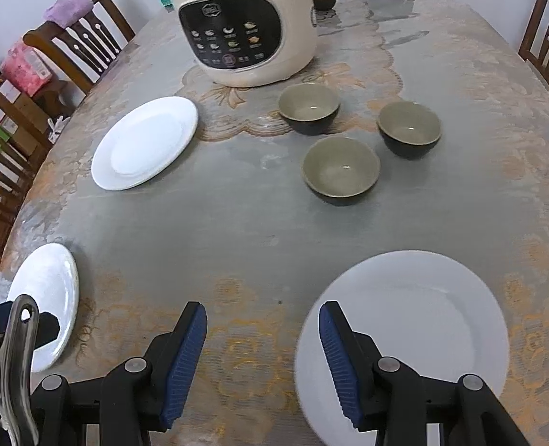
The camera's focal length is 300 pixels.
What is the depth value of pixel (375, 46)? 34.8 centimeters
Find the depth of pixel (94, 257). 26.0 centimeters
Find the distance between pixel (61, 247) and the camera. 25.8 centimeters
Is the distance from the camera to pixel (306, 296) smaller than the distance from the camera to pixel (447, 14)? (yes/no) yes
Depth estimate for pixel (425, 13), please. 39.8 centimeters
